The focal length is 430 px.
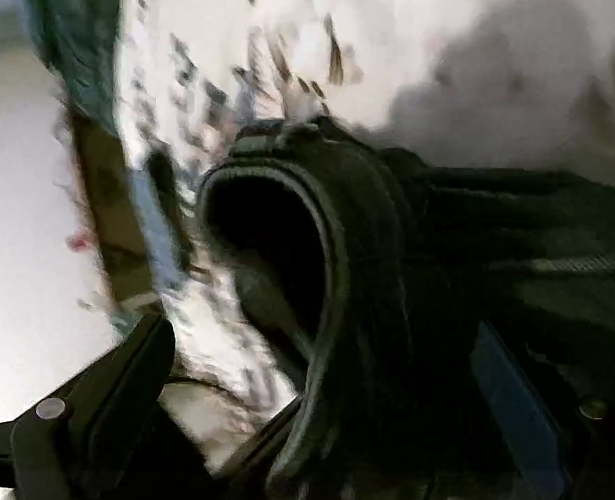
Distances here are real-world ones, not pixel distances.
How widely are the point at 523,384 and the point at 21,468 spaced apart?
3.88 inches

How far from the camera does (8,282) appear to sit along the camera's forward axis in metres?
2.24

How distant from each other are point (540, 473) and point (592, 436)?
0.01 m

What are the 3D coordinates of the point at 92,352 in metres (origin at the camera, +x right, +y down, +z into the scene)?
(-1.438, 0.722, 2.535)

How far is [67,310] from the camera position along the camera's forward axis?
2447 mm

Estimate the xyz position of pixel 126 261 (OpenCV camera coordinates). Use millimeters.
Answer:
(-993, 82, 2184)

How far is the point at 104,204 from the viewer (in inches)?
81.83

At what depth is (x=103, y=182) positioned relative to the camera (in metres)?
2.05

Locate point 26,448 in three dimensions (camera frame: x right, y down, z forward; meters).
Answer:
(-0.051, 0.038, 0.059)

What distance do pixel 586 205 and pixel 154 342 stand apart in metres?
0.12

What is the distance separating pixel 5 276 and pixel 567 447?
2950mm

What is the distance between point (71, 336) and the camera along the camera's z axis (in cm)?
247.0

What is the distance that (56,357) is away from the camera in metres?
2.42

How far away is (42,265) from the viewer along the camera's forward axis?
235.1cm

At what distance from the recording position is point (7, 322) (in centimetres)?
225.0

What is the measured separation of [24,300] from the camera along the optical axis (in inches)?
90.68
